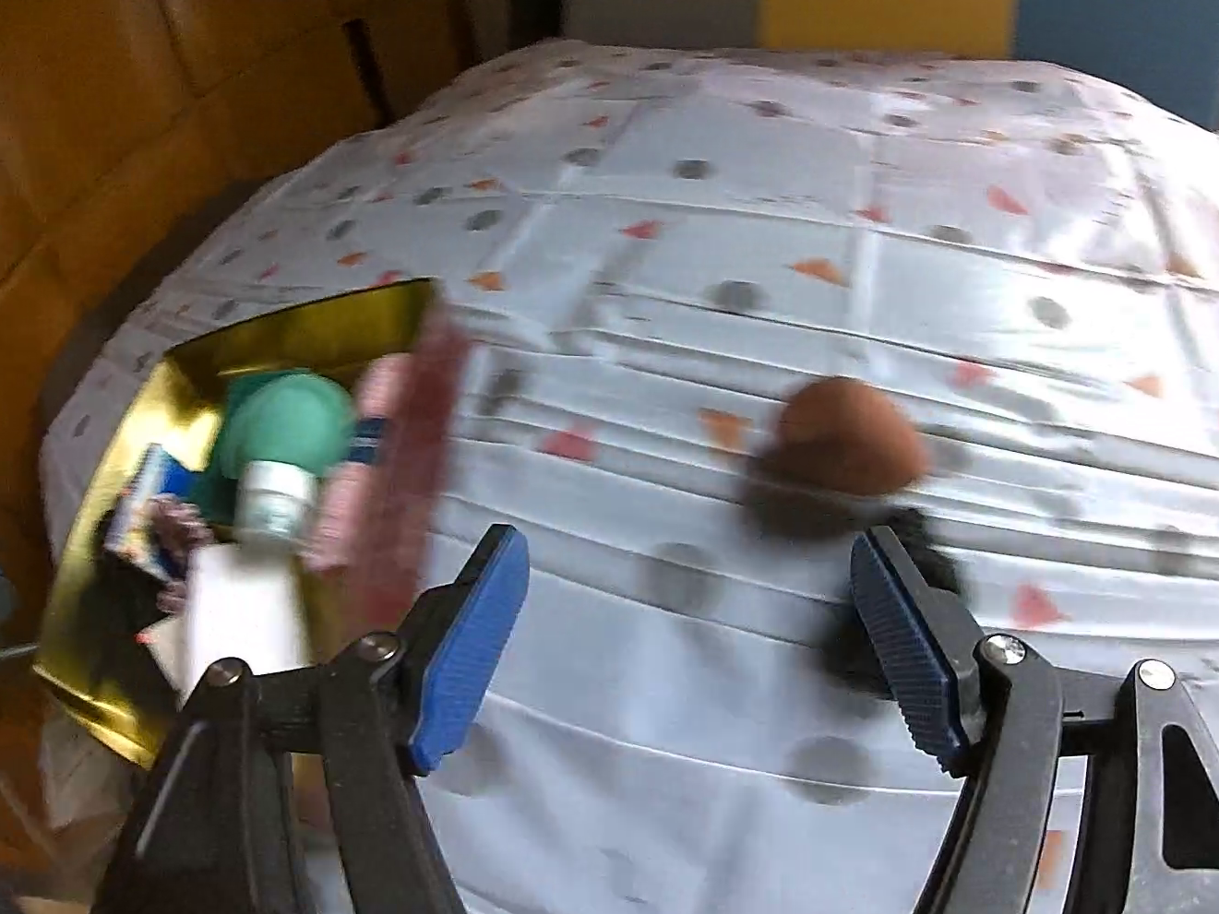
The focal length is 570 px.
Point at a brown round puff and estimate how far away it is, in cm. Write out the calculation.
Pixel: (842, 439)
Endpoints: (840, 491), (868, 384)
Apparent size = sqrt((868 - 840)^2 + (491 - 384)^2) = 111 px
Physical size ≈ 4.6 cm
Distance = focal length * physical size / apparent size = 570 * 4.6 / 111 = 23.6 cm
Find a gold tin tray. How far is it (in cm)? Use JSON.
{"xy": [366, 318], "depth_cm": 29.8}
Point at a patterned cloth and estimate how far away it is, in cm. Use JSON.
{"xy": [1048, 360], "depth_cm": 28.0}
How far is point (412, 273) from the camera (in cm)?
38.4
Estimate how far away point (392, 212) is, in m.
0.46
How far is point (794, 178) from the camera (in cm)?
43.0
